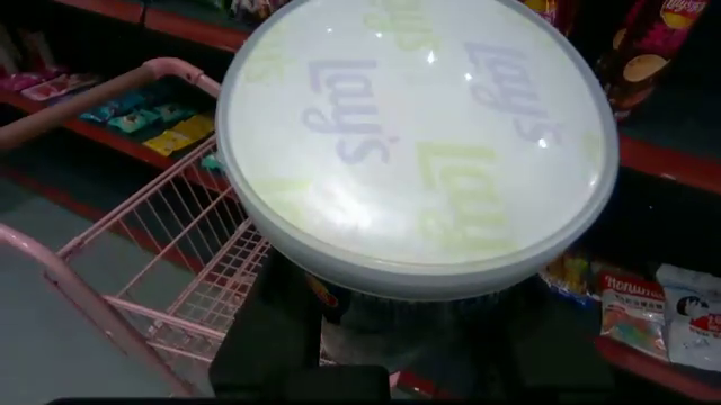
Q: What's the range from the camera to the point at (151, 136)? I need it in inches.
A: 42.5 in
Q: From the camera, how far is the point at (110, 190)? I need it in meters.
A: 1.560 m
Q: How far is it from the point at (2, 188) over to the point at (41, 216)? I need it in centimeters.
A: 30.0 cm
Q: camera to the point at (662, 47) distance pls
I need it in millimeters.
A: 480 mm
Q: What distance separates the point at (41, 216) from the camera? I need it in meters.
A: 1.593 m
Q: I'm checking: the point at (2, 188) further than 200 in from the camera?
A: no
